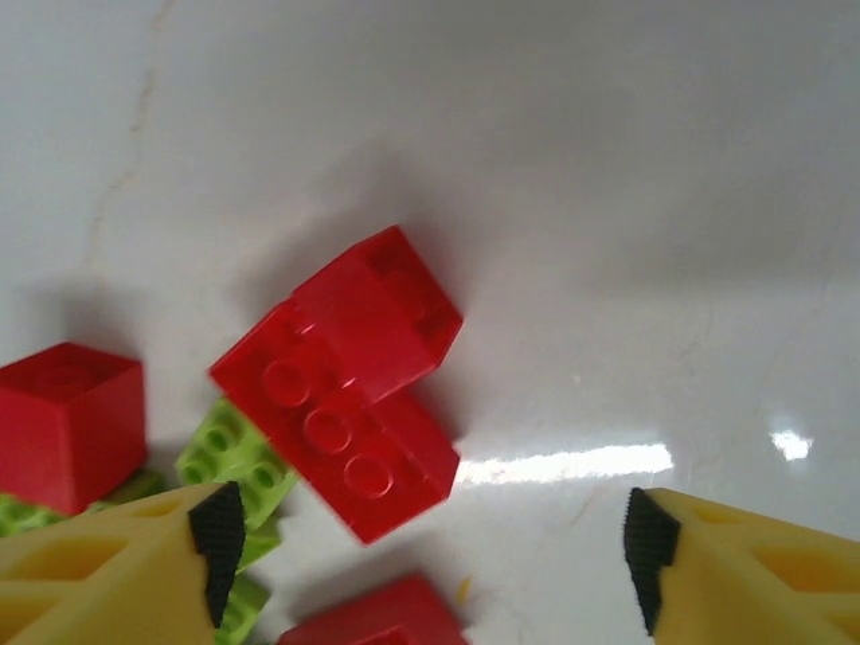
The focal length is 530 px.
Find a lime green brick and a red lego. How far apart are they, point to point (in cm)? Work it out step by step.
Lime green brick: pixel (229, 449), depth ≈ 14.5 cm
Red lego: pixel (73, 442), depth ≈ 14.8 cm
Offset across the image ≈ 4.5 cm
Depth offset = 14.8 - 14.5 = 0.3 cm
Distance = √(offset across the image² + depth offset²) = √(4.5² + 0.3²) = 4.5 cm
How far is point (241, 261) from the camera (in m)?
0.151
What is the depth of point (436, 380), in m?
0.149
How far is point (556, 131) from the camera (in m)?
0.121
